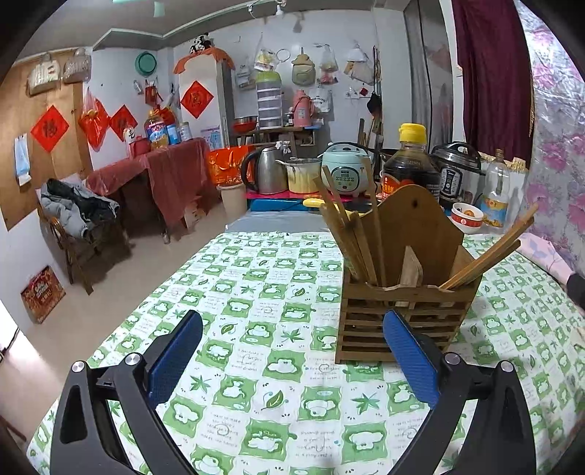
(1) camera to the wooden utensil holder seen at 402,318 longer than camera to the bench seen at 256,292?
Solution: no
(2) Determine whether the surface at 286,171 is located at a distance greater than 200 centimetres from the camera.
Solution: no
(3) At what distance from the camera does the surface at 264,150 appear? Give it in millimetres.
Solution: Somewhere near 943 millimetres.
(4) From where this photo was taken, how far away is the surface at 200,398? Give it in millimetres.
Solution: Its depth is about 194 millimetres.
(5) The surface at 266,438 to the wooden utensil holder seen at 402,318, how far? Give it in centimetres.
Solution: Somewhere around 17.9 centimetres.
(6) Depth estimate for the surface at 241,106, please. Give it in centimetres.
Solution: Roughly 213.0 centimetres from the viewpoint.
